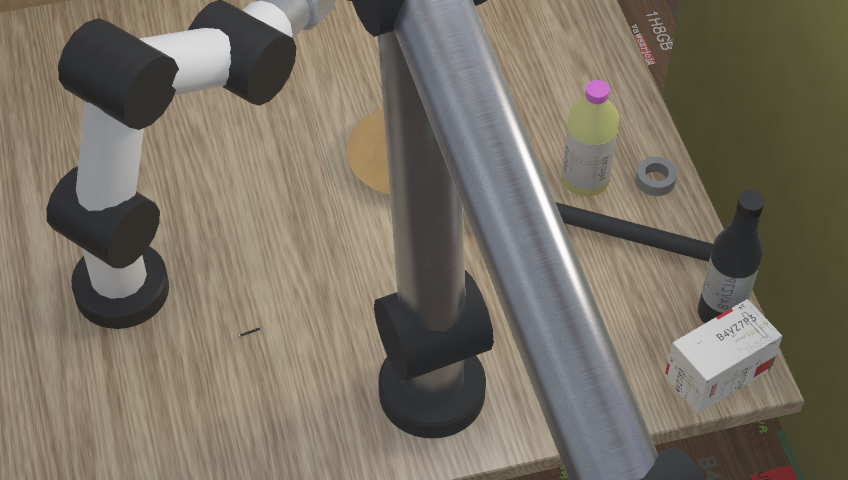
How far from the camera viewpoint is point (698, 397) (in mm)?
1931

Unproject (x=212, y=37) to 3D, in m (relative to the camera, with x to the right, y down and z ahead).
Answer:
(-0.246, -0.236, 1.852)

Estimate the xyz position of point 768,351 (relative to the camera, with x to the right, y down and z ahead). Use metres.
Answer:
(0.420, 0.136, 1.942)

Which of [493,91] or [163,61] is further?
[163,61]

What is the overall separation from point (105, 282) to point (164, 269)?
0.087 meters

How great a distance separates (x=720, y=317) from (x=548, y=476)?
0.762 meters

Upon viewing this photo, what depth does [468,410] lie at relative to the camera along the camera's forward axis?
6.283 feet

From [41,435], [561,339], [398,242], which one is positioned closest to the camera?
[561,339]

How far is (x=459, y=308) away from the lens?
5.880 ft

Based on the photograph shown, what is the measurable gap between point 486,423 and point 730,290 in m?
0.342

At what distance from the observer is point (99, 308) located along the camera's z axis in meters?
2.000

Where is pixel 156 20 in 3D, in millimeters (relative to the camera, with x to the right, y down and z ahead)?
(-396, -325, 2352)

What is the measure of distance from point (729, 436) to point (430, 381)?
0.965 m

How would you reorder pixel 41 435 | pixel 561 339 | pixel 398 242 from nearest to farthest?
pixel 561 339 < pixel 398 242 < pixel 41 435

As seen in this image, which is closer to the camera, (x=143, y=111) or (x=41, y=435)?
(x=143, y=111)

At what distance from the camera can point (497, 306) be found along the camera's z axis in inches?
80.65

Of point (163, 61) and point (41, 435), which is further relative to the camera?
point (41, 435)

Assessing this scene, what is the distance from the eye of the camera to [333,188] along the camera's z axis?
2.163 metres

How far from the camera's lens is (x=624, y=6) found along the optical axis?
129.44 inches

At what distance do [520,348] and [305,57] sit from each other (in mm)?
1061

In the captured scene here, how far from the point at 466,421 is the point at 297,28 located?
0.525 metres

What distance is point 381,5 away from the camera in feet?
4.654

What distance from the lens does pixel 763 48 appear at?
2.439m
